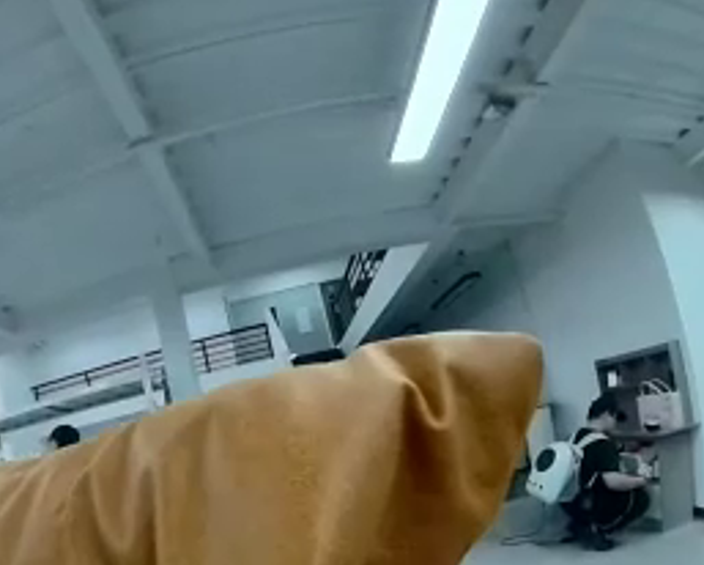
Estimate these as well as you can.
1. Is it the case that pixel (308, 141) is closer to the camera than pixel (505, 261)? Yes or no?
yes
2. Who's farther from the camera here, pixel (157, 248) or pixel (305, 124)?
pixel (157, 248)
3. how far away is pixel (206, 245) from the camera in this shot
10.0 ft
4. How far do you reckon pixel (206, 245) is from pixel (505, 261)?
10.8 ft
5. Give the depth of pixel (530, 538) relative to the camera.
9.3 ft
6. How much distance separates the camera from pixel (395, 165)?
10.3 ft
